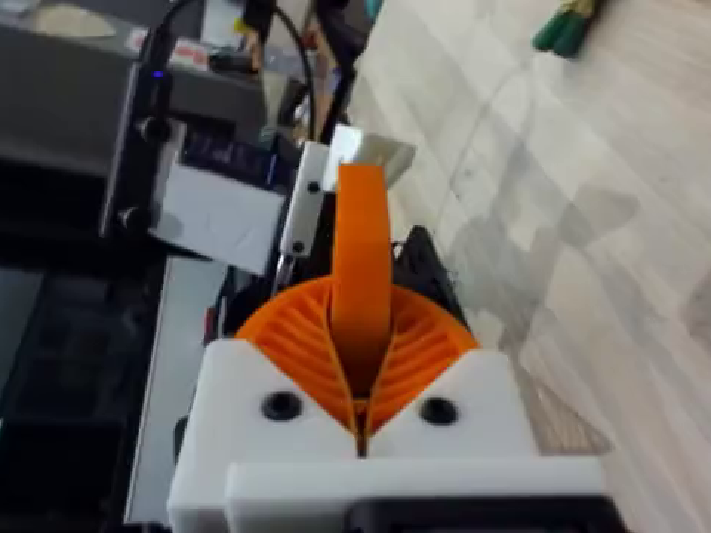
Estimate the distance between the camera and the spot at (526, 384). In centimeters, please.
Approximately 40.1cm.
Is it more than 40cm from the camera to the spot at (651, 160)? (Y/N)
N.
Can you tell how far the spot at (30, 227) is from the camera? In centimeters, please.
Approximately 286.2cm.
